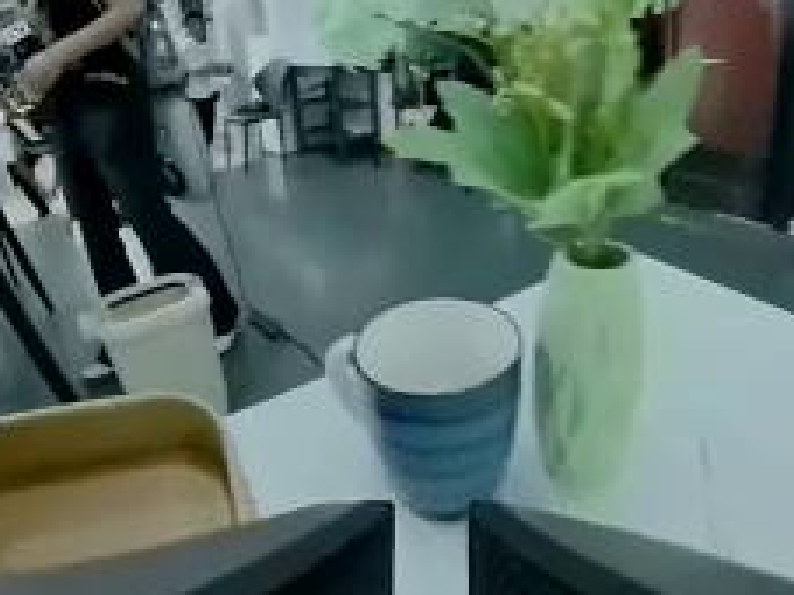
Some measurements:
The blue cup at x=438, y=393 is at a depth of 20.4 cm.
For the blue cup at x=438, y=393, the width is 6.1 cm.
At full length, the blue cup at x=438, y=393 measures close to 10.7 cm.
